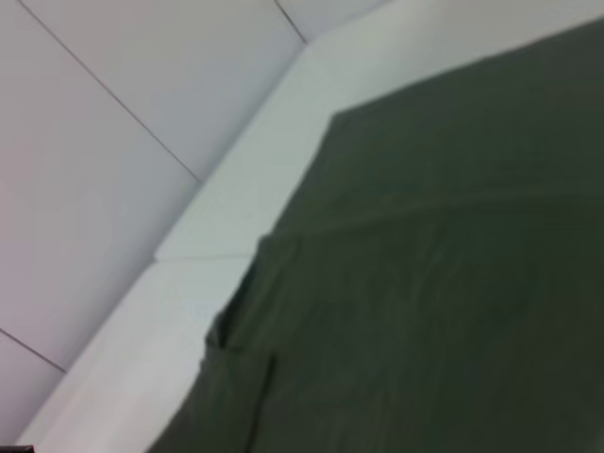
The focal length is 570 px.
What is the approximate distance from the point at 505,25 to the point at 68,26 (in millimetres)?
642

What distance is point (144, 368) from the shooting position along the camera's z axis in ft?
2.310

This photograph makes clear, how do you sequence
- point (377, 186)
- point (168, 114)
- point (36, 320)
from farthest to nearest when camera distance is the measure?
point (168, 114)
point (36, 320)
point (377, 186)

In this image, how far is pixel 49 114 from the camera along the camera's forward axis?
34.46 inches

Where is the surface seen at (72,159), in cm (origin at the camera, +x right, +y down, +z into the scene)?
(-36.7, -10.7, 89.9)

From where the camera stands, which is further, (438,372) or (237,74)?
(237,74)

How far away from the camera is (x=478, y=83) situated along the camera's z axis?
66.9 centimetres

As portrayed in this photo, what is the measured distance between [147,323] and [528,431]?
56.1 centimetres

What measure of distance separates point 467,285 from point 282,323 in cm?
20.2

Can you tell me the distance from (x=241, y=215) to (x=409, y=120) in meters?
0.279

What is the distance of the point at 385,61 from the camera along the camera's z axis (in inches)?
35.02

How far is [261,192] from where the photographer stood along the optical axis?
0.843m

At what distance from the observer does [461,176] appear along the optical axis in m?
0.565

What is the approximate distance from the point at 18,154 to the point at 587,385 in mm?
802

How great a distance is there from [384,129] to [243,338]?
1.057 ft

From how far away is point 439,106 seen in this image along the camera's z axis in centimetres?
68.9

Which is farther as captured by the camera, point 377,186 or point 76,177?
point 76,177

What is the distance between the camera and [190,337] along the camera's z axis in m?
0.686

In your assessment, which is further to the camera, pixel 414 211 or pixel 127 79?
pixel 127 79

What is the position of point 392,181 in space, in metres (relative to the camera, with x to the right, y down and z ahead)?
(0.095, -0.053, 0.639)

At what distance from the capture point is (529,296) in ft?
1.364

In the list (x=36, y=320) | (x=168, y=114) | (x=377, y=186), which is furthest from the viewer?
(x=168, y=114)

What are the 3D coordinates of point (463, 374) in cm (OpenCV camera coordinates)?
(11.1, 10.3, 40.7)
